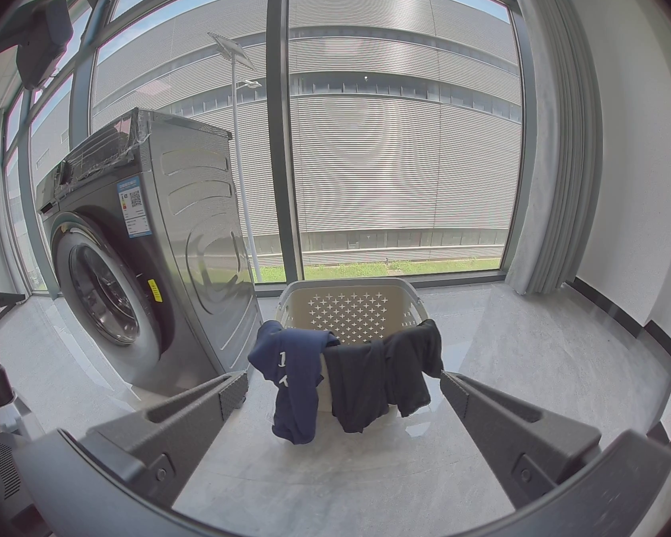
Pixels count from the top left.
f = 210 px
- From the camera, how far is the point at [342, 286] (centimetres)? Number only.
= 65.0
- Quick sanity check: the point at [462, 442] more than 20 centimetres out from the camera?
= yes
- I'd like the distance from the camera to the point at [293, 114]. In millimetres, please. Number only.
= 871
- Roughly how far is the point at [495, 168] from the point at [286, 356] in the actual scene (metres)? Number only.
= 1.479
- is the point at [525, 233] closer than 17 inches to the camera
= no
